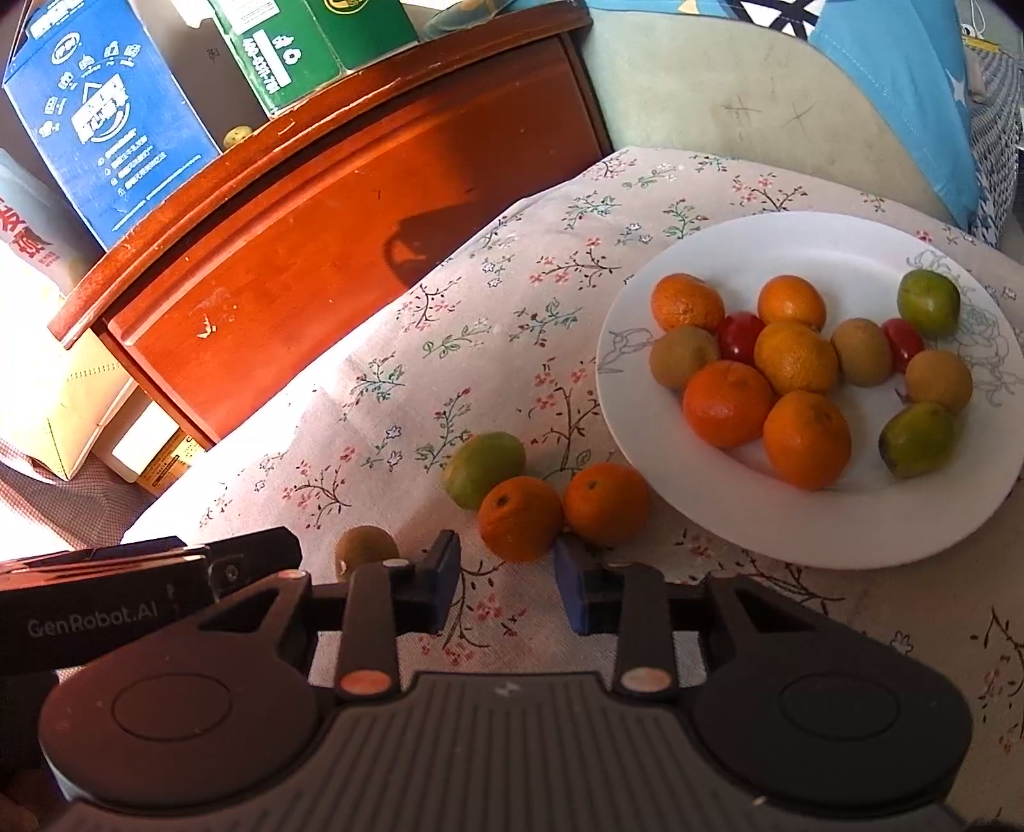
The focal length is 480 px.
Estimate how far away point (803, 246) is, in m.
0.204
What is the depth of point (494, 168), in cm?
34.6
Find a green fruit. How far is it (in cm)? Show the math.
Location: (484, 468)
Edges: (447, 494), (519, 440)
Size in pixels = sqrt((519 - 447)^2 + (494 - 440)^2) = 90 px
Physical size ≈ 3.6 cm
Depth = focal length * physical size / size in pixels = 480 * 3.6 / 90 = 19.2 cm
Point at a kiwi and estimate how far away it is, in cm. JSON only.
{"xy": [364, 548], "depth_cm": 16.9}
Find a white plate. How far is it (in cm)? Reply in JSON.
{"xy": [716, 519], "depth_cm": 14.0}
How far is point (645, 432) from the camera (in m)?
0.174
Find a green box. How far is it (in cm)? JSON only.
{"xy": [307, 45], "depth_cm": 21.1}
